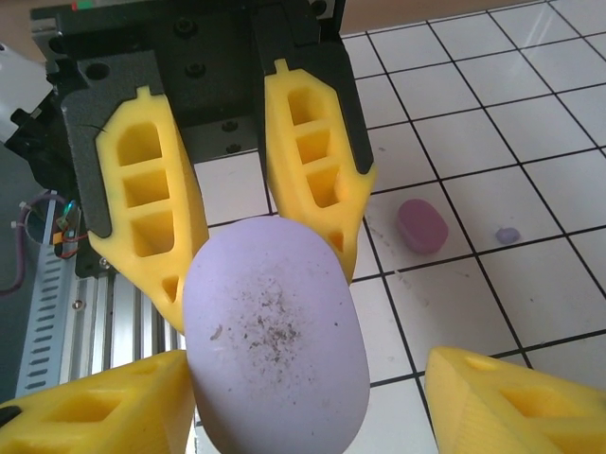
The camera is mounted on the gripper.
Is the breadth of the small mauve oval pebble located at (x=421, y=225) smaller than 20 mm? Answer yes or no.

No.

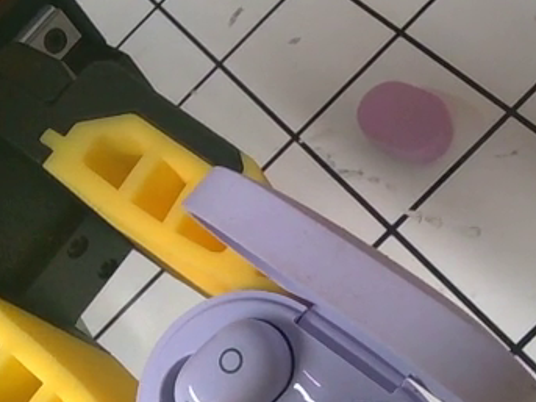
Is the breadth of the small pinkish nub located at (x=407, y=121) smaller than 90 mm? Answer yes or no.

Yes.

